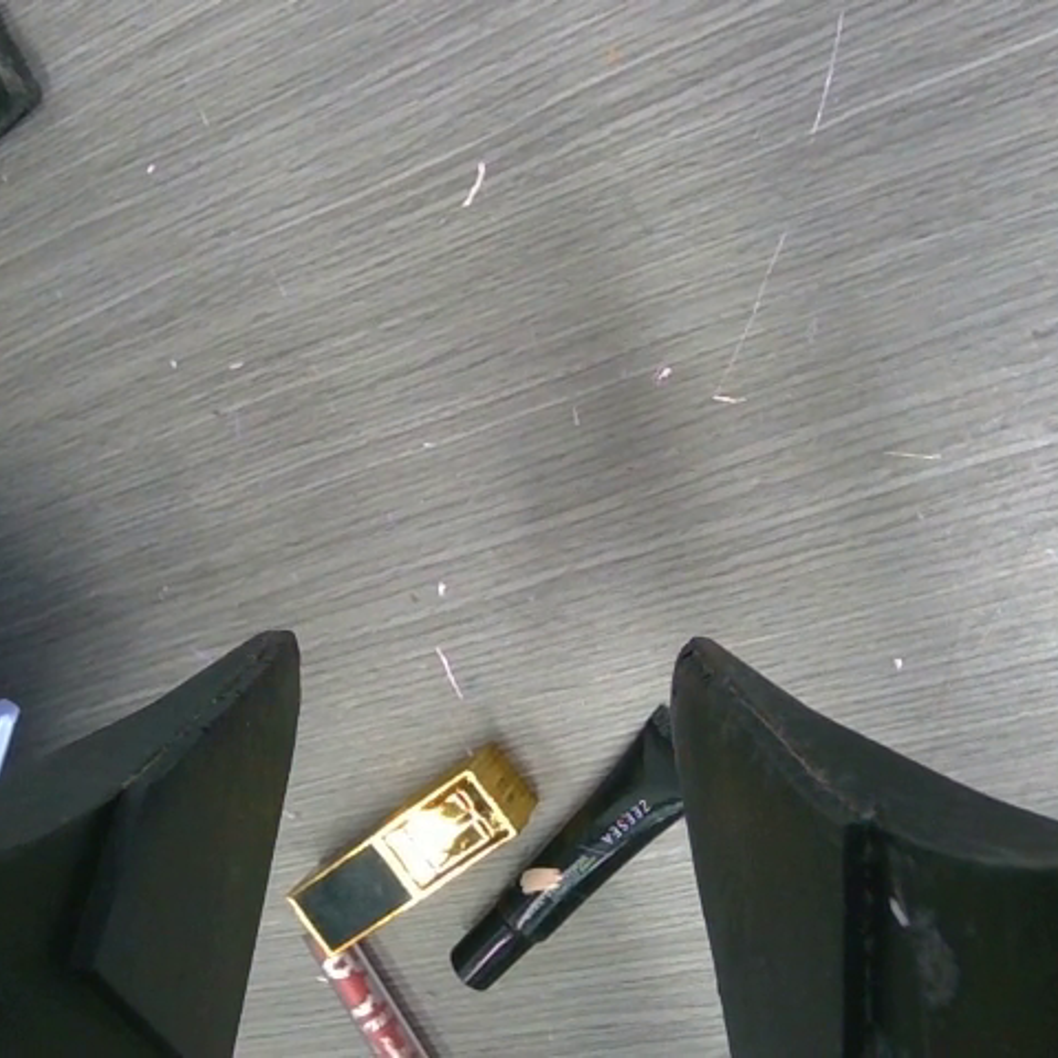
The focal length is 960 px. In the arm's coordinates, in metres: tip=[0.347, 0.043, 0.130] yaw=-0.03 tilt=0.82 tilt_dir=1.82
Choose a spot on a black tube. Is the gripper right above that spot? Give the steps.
Black tube: at (635, 805)
Where the gripper would land: (609, 568)
Offset right in the picture ≈ 0.011 m
Offset up in the picture ≈ -0.061 m
Picture right, in the arm's axes = (cos(yaw), sin(yaw)) = (cos(-0.03), sin(-0.03)) = (1.000, -0.030)
Picture up, in the arm's axes = (-sin(yaw), cos(yaw)) = (0.030, 1.000)
Move = offset right × picture right + offset up × picture up = 0.011 × (1.000, -0.030) + (-0.061) × (0.030, 1.000) = (0.009, -0.061) m
Goal = tip + move = (0.347, 0.043) + (0.009, -0.061) = (0.356, -0.018) m
Length of the move = √(0.009² + (-0.061)²) = 0.062 m
Lined up (within 0.02 m)? 0.062 ≥ 0.02, so no
